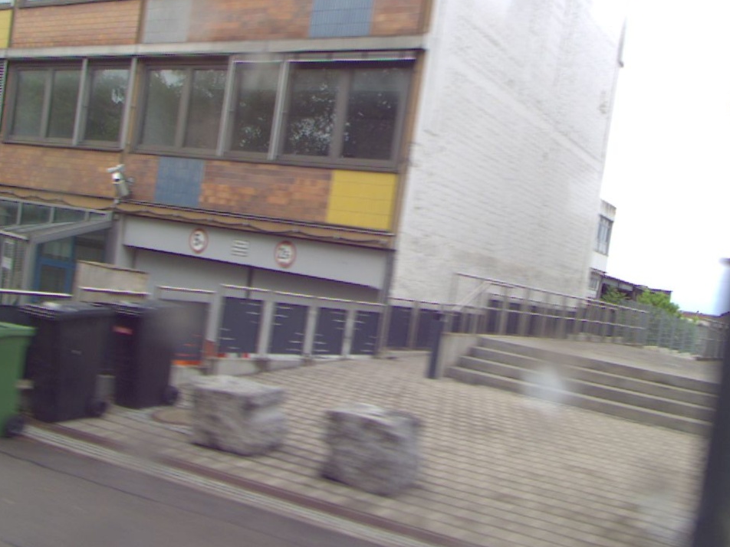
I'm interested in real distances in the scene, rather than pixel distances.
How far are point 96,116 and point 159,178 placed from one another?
685 centimetres

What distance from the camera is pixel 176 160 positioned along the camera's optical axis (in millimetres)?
16413

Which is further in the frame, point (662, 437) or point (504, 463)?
point (662, 437)

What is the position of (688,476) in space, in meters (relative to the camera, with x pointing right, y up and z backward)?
(3.10, -1.87, -6.96)

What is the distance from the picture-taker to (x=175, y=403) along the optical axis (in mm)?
8006

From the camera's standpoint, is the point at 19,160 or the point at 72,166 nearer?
the point at 72,166

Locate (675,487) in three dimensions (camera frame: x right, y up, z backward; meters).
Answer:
(2.78, -1.84, -6.50)

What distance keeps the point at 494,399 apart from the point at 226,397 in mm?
4682

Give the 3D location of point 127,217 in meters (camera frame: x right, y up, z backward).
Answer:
(-5.27, 1.16, -17.39)

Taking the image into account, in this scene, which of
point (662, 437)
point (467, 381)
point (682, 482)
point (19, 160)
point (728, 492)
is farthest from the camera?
point (19, 160)

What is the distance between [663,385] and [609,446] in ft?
9.32

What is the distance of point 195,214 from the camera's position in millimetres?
15982

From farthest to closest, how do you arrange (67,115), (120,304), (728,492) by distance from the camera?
(67,115) > (120,304) > (728,492)

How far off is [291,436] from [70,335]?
2188 mm

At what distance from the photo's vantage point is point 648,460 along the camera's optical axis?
752cm

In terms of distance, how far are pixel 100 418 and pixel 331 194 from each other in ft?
24.4

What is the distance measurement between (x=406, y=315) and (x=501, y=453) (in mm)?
6288

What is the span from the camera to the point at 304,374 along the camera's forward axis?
10.5m

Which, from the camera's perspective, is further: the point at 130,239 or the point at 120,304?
the point at 130,239

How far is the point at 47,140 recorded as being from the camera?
757 inches

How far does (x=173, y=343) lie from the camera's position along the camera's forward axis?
314 inches

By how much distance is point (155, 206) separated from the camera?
1664 centimetres

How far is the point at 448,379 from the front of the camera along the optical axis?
438 inches
